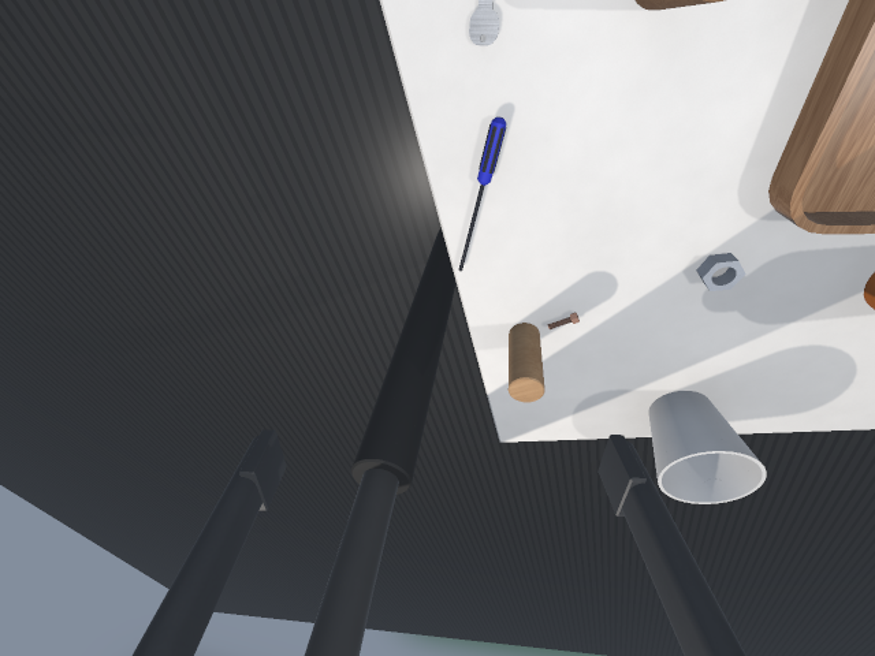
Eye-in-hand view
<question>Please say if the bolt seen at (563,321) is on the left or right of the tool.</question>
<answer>Right.</answer>
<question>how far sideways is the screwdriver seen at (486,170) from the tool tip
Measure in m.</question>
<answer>0.031 m to the right.</answer>
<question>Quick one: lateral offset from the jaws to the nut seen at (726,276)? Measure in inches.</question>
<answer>9.0 in to the right.</answer>
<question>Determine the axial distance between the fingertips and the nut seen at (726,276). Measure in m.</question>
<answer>Roughly 0.201 m.</answer>
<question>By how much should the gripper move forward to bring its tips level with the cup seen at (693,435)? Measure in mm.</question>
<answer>Roughly 160 mm.</answer>
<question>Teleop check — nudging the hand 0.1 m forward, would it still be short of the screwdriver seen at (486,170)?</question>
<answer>Yes.</answer>
